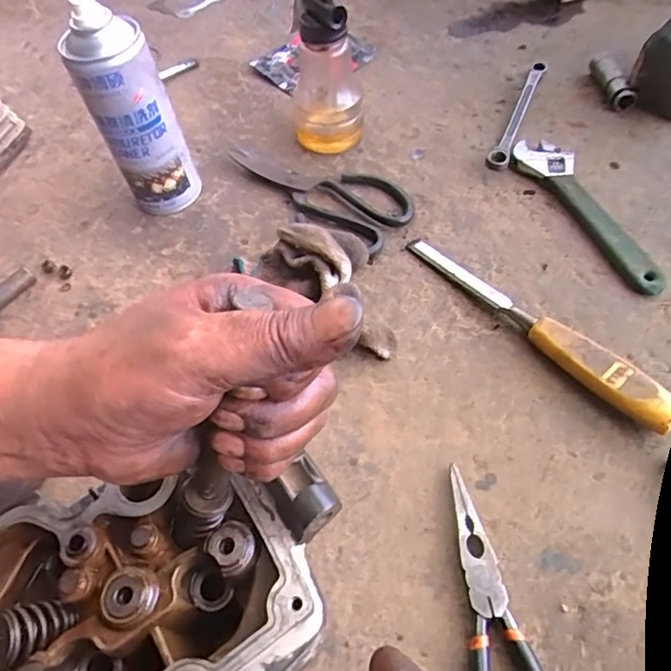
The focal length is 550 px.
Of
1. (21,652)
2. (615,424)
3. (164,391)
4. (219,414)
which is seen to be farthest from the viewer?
(615,424)

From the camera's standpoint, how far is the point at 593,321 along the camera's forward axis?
0.432 meters

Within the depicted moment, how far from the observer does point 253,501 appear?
11.12 inches

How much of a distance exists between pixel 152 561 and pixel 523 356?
296 millimetres

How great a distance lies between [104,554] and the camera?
0.280 m

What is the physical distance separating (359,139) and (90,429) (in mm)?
453

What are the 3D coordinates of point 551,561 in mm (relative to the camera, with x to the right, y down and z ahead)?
(132, 138, 334)

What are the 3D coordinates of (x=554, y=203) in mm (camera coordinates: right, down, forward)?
(207, -124, 515)

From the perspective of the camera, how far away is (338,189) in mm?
533

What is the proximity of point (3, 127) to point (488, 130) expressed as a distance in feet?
1.731

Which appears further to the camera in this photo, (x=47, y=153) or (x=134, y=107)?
(x=47, y=153)

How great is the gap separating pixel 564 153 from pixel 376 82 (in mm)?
242

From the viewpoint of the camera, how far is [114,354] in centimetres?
20.1

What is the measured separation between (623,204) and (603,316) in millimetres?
147

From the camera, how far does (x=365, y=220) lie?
0.508 metres

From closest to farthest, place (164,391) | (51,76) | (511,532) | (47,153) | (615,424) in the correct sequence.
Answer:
(164,391)
(511,532)
(615,424)
(47,153)
(51,76)

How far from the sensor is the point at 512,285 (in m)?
0.463

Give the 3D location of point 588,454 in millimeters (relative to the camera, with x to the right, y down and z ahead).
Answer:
(173, 81, 373)

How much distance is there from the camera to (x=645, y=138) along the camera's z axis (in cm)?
57.7

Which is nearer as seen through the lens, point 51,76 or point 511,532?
point 511,532

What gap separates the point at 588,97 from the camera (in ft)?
2.044

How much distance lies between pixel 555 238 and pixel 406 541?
299 mm
